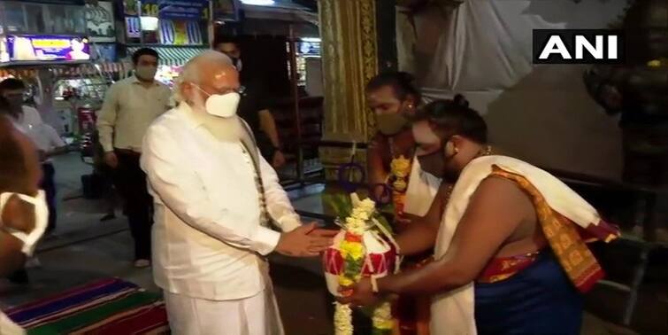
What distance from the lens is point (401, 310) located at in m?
2.58

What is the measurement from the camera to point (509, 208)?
6.12ft

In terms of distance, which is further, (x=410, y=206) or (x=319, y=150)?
(x=319, y=150)

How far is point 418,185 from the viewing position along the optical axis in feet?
8.48

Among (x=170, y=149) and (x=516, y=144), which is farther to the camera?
(x=516, y=144)

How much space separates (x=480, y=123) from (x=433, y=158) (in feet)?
0.68

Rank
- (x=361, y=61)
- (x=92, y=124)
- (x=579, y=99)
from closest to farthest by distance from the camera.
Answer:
(x=579, y=99)
(x=361, y=61)
(x=92, y=124)

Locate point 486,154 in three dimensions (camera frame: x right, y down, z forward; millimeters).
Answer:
(486, -41, 2055)

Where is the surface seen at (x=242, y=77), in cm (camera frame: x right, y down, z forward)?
(-102, -100, 716)

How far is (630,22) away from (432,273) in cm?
258

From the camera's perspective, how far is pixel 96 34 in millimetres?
11336

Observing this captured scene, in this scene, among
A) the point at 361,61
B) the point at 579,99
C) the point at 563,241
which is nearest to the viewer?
the point at 563,241

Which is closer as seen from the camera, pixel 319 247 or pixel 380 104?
pixel 319 247

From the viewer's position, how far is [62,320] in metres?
3.12

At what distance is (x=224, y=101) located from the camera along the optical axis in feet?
7.33

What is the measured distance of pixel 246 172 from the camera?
2.29 m

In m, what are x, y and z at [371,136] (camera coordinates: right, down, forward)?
(0.31, -0.26, 5.35)

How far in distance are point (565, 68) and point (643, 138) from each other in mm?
833

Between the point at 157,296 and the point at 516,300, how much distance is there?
80.6 inches

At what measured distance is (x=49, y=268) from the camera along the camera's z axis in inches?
206

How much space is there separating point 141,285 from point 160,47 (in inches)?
327

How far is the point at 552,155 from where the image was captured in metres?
4.57

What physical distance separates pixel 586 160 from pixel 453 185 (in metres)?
2.68
